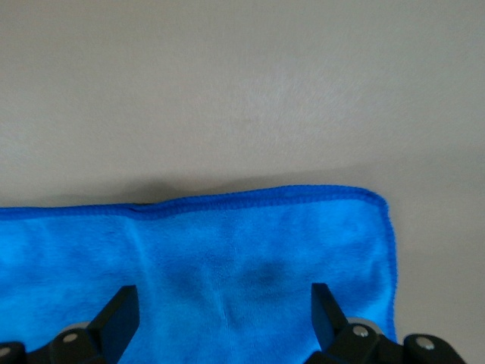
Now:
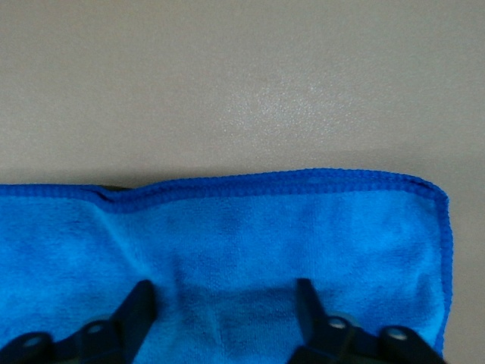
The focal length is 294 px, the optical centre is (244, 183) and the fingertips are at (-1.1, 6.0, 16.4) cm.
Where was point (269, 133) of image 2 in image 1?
[254, 159]
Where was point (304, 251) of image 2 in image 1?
[284, 247]
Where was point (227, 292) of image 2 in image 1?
[228, 280]
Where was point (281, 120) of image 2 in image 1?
[262, 150]
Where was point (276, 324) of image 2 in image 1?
[265, 303]
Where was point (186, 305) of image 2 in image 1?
[196, 292]
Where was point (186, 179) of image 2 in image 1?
[193, 196]
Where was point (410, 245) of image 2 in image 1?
[364, 239]
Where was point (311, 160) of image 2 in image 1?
[286, 178]
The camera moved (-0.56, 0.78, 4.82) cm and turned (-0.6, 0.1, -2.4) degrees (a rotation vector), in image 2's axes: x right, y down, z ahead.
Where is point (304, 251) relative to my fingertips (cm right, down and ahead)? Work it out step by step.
Match in image 1: (284, 247)
Lens distortion: small
Without the rotation = (284, 247) rotated by (0.6, -0.1, 2.4) degrees = (281, 245)
Parallax in x = 281 - 304 = -23 px
Pixels from centre = 281 - 244 = 37 px
Depth = (focal length * move right - pixels from centre * move ahead) / parallax = (294 * (-0.56) - 37 * 4.82) / (-23) = (-164.64 - 178.34) / (-23) = -342.98 / (-23) = 14.9 cm
Right of the camera = (x - centre x) * depth / focal length = (304 - 244) * 14.9 / 294 = 3.0 cm
Down from the camera = (y - centre y) * depth / focal length = (251 - 183) * 14.9 / 294 = 3.4 cm
Offset = (right, down, depth) - fingertips = (3.0, 3.4, 14.9) - (-1.1, 6.0, 16.4) = (4.1, -2.6, -1.5) cm
If I closed now, would that point be between the fingertips? no
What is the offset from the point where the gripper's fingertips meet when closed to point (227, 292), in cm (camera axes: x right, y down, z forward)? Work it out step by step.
Match in image 1: (228, 280)
Lens distortion: small
Without the rotation = (228, 280) rotated by (0.6, -0.1, 2.4) degrees = (224, 276)
Parallax in y = 276 - 292 = -16 px
Pixels from centre = 276 - 183 = 93 px
Depth = (focal length * move down - pixels from centre * move ahead) / parallax = (294 * 0.78 - 93 * 4.82) / (-16) = (229.32 - 448.26) / (-16) = -218.94 / (-16) = 13.7 cm
Right of the camera = (x - centre x) * depth / focal length = (227 - 244) * 13.7 / 294 = -0.8 cm
Down from the camera = (y - centre y) * depth / focal length = (292 - 183) * 13.7 / 294 = 5.1 cm
Offset = (right, down, depth) - fingertips = (-0.8, 5.1, 13.7) - (-1.1, 6.0, 16.4) = (0.3, -0.9, -2.7) cm
If I closed now, would that point be between the fingertips? maybe
